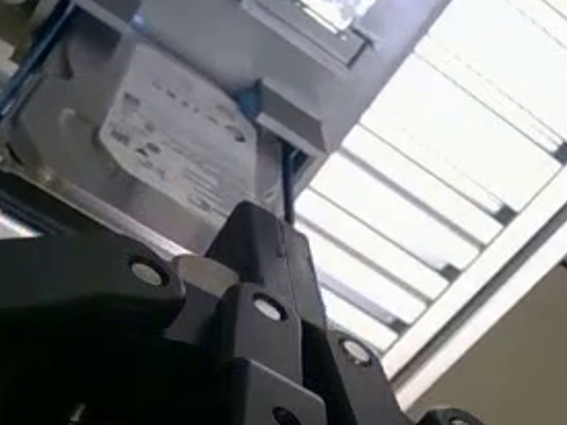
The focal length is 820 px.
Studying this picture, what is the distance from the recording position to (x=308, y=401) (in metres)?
0.097

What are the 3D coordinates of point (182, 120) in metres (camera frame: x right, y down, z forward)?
(-0.037, -0.033, 0.300)

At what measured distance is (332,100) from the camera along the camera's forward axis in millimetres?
363

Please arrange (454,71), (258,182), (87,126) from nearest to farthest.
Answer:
1. (87,126)
2. (258,182)
3. (454,71)

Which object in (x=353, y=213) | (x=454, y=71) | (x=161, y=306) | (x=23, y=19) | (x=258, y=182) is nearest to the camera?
(x=161, y=306)

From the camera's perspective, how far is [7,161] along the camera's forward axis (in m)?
0.217

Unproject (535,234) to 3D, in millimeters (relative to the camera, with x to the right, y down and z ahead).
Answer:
(124, 11, 413)

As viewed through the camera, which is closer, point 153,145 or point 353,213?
point 153,145

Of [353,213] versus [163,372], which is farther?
[353,213]

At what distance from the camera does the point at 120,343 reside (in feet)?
0.340

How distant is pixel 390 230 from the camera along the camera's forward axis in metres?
0.406

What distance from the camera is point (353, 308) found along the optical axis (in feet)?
1.393

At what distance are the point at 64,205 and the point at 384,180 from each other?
0.203m

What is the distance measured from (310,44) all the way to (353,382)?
246mm

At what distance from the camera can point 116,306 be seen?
10.0 centimetres

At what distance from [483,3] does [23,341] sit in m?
0.306

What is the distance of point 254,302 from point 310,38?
24.0 cm

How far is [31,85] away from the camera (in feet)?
0.824

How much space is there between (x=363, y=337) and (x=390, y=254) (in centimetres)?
5.2

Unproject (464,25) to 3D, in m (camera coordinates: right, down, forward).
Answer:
(0.077, -0.079, 0.360)

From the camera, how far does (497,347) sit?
1.443 m

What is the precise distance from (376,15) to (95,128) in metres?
0.141
